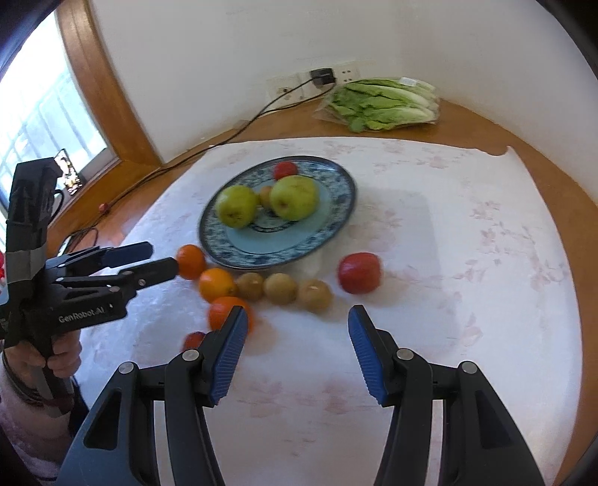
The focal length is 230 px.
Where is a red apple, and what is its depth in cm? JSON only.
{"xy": [359, 272], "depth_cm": 15.4}
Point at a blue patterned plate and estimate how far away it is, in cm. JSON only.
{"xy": [340, 209], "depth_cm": 21.8}
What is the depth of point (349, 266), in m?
0.16
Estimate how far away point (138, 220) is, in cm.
34.6
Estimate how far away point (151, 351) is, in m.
0.17
